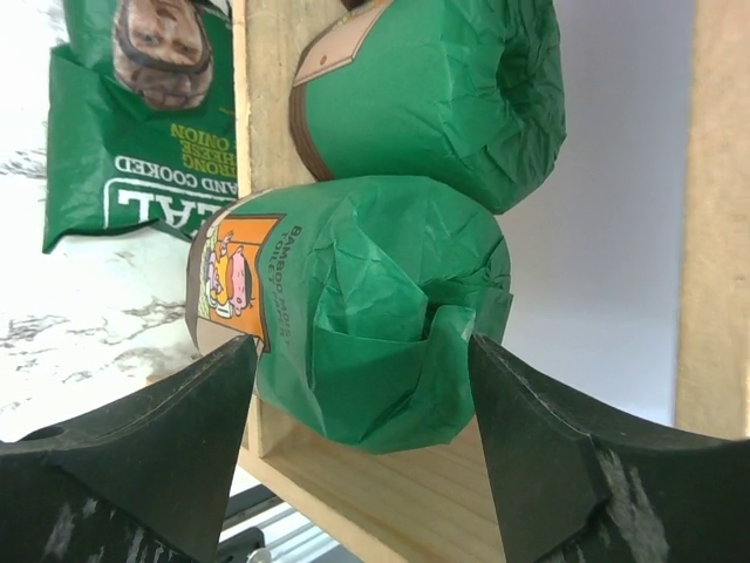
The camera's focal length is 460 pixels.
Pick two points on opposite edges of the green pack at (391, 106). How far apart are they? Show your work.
Physical size ≈ 14.4 cm
Endpoints: (290, 106), (563, 106)
Apparent size = 563 - 290 = 273 px
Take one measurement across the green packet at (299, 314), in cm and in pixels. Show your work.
Physical size ≈ 14.7 cm
Endpoints: (186, 314), (508, 314)
Apparent size = 508 - 186 = 322 px
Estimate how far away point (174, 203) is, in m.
0.37
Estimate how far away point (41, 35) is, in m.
0.35
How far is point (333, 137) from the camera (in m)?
0.23
